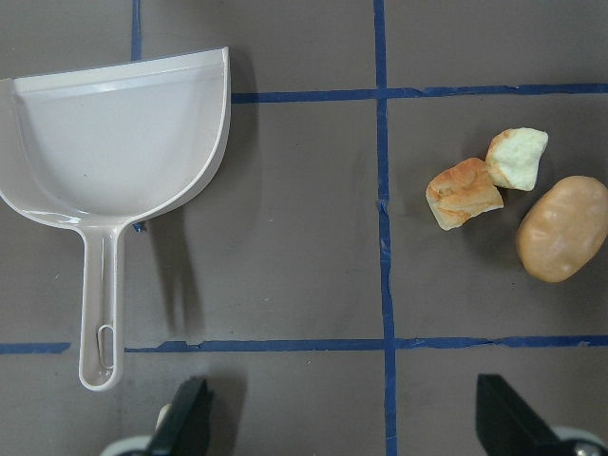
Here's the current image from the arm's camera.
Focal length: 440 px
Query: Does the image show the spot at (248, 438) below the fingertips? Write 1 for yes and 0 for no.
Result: 1.
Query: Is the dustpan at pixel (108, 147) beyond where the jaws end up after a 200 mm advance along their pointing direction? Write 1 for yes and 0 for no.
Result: 1
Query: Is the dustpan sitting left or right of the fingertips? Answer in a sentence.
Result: The side of the gripper that the dustpan is on is the left.
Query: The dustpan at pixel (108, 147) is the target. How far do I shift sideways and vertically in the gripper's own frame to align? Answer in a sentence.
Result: To center the dustpan at pixel (108, 147) on the tool axis, the gripper moves 204 mm left and 109 mm up.
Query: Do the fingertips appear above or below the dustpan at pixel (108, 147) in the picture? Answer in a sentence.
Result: In the picture, the fingertips are below the dustpan at pixel (108, 147).
